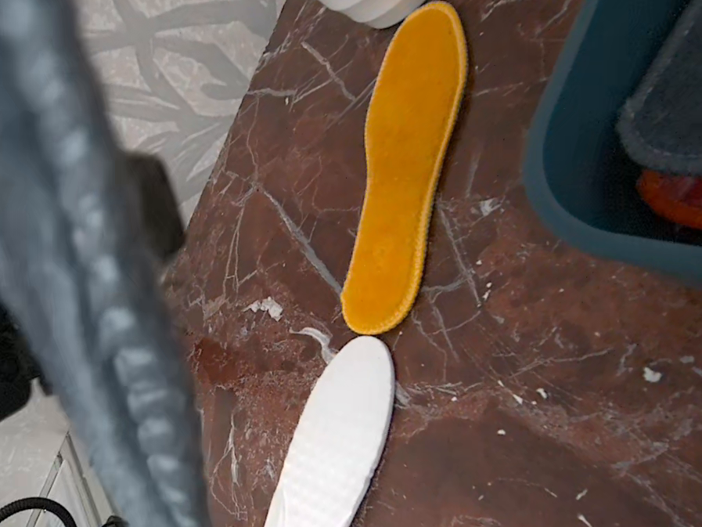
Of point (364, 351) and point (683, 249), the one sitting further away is point (364, 351).
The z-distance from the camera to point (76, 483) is 56.6 centimetres.
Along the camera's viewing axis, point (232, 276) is 50.1 centimetres out.
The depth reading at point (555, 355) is 28.5 centimetres.
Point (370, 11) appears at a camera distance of 45.3 centimetres.
